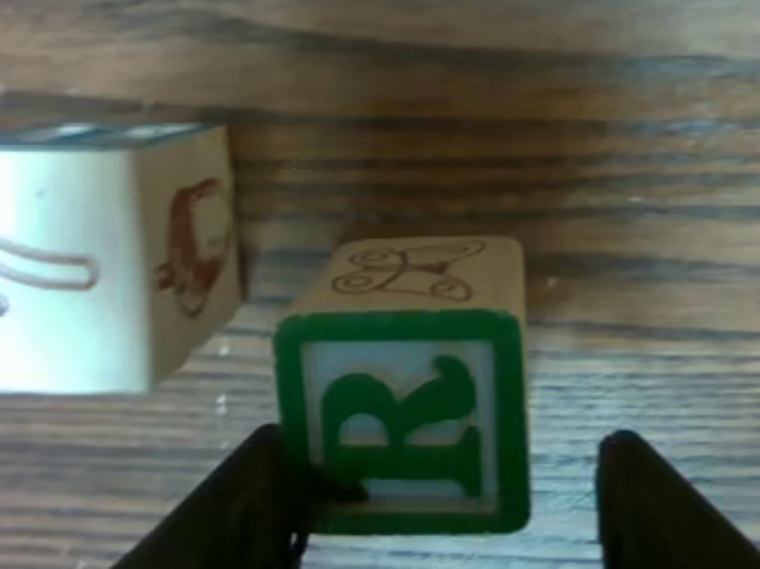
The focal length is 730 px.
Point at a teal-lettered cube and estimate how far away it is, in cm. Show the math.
Location: (402, 335)
Edge pixels: (279, 390), (524, 383)
Apparent size = sqrt((524 - 279)^2 + (390 - 383)^2) = 245 px
Physical size ≈ 2.6 cm
Distance = focal length * physical size / apparent size = 730 * 2.6 / 245 = 7.7 cm
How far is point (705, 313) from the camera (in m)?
0.113
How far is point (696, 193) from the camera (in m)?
0.108
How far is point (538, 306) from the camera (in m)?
0.114
